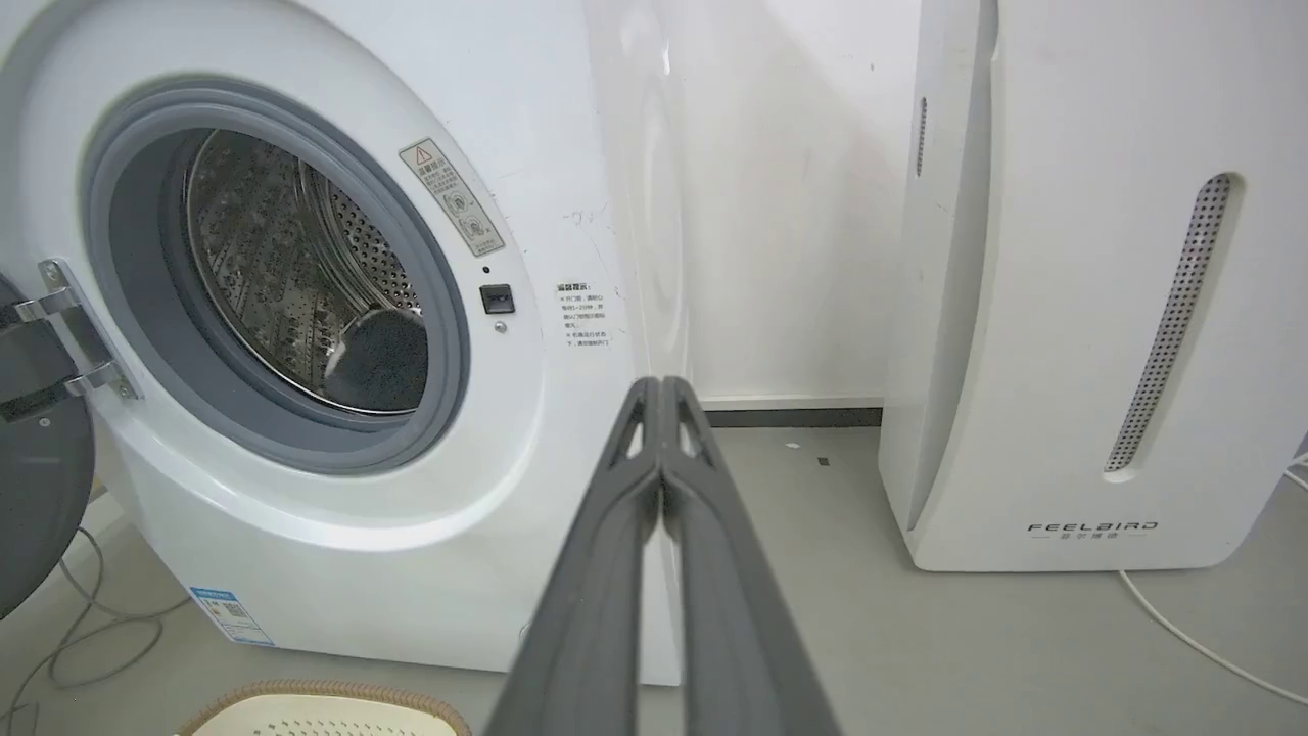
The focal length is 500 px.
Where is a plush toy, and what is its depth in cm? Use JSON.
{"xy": [381, 358], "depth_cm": 57.1}
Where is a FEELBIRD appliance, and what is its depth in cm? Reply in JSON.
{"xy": [1072, 306], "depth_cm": 44.7}
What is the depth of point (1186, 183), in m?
0.39
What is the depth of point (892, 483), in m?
0.73
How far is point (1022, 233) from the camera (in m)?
0.43
